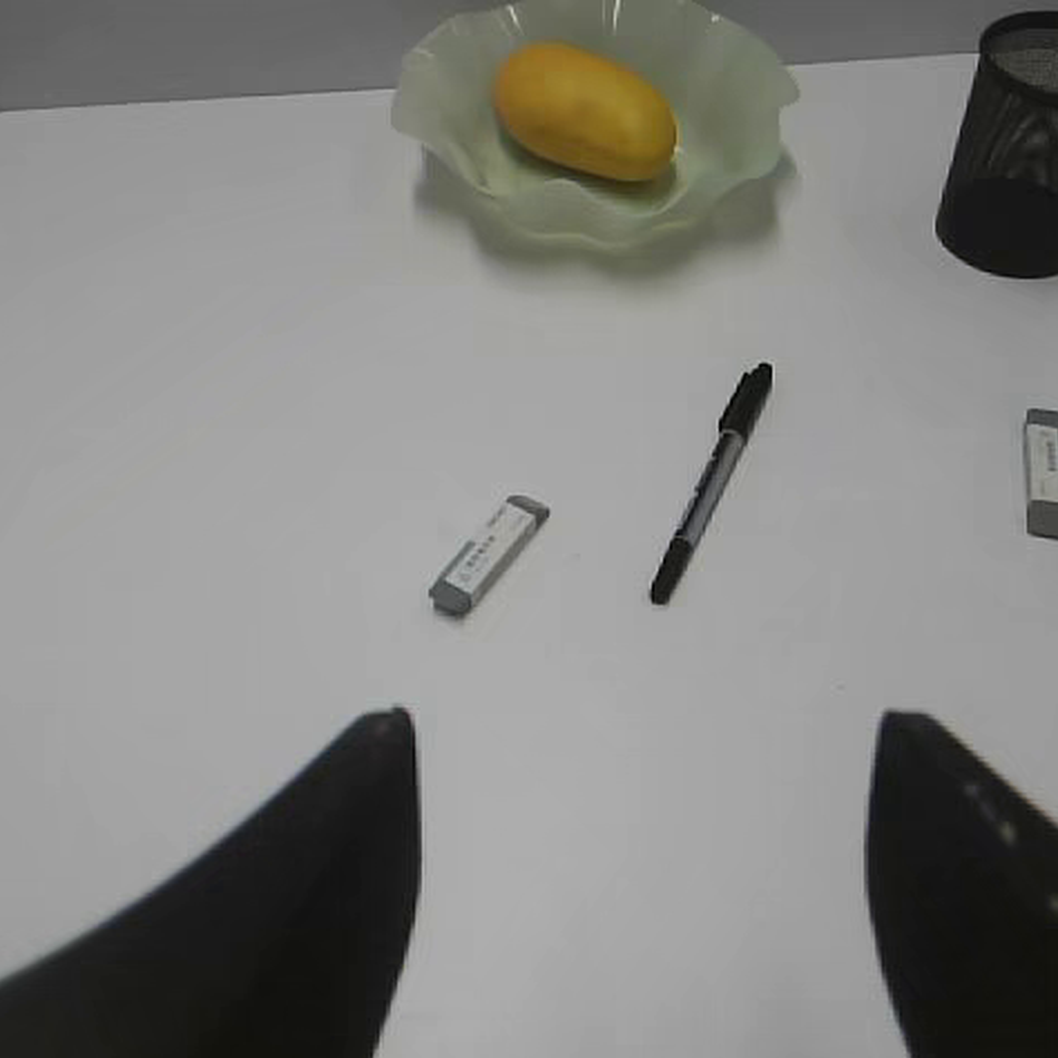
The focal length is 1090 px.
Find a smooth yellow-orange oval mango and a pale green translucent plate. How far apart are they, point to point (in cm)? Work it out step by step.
Smooth yellow-orange oval mango: at (579, 110), depth: about 57.4 cm
Pale green translucent plate: at (728, 88), depth: about 61.6 cm
Difference in the image plane: about 8.7 cm
Depth difference = 61.6 - 57.4 = 4.2 cm
Total distance = sqrt(difference in the image plane^2 + depth difference^2) = sqrt(8.7^2 + 4.2^2) = 9.7 cm
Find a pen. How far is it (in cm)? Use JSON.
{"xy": [742, 411], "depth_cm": 48.0}
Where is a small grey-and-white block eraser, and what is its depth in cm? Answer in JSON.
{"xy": [1045, 434], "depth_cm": 47.0}
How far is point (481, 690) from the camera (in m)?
0.396
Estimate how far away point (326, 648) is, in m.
0.408
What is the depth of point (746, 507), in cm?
45.5
